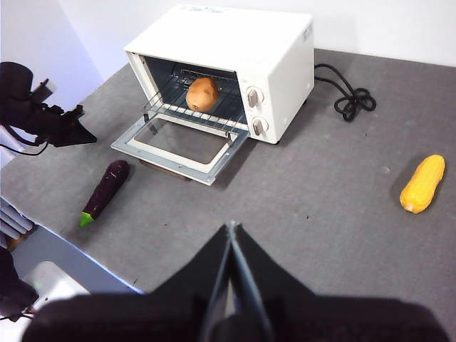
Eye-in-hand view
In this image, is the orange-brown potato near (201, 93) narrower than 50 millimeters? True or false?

false

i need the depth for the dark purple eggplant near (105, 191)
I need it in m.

~0.689 meters

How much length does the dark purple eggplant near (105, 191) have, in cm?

~16.0 centimeters

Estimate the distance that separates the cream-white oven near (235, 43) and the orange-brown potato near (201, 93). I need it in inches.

~4.7 inches

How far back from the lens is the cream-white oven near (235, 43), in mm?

~630 millimeters

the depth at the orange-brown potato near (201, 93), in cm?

~66.7 centimeters

